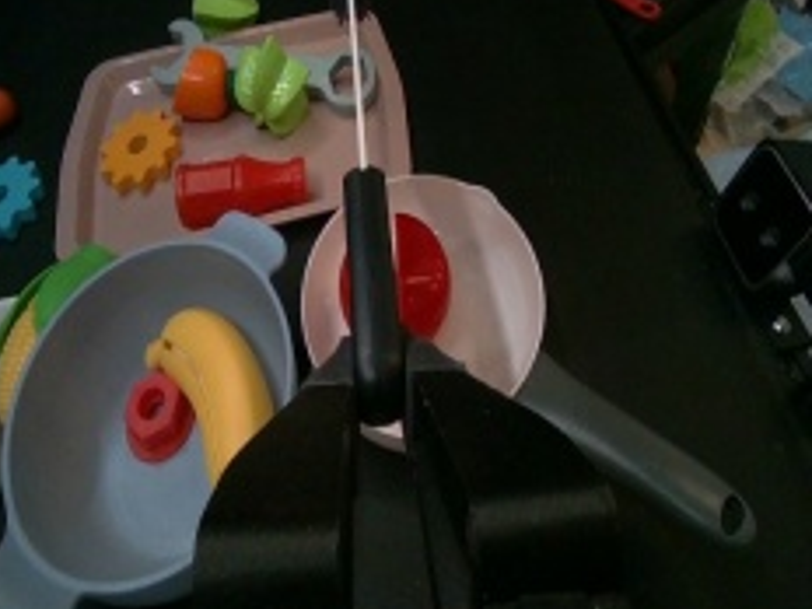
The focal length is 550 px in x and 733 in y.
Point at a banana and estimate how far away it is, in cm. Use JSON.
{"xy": [201, 351], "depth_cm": 24.4}
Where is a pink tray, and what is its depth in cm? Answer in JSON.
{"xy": [89, 208], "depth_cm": 33.4}
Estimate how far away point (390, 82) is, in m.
0.36
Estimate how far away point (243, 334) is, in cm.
25.5
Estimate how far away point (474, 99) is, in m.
0.35
